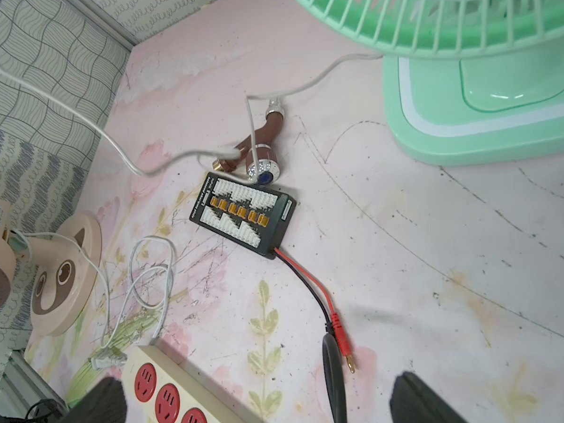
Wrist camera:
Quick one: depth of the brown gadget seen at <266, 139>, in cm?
38.2
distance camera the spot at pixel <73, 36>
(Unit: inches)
27.7
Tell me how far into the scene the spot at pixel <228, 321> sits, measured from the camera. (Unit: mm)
353
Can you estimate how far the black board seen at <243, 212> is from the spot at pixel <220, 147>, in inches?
5.4
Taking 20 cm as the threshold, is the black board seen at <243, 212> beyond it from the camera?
yes
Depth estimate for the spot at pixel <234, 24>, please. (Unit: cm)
54.3
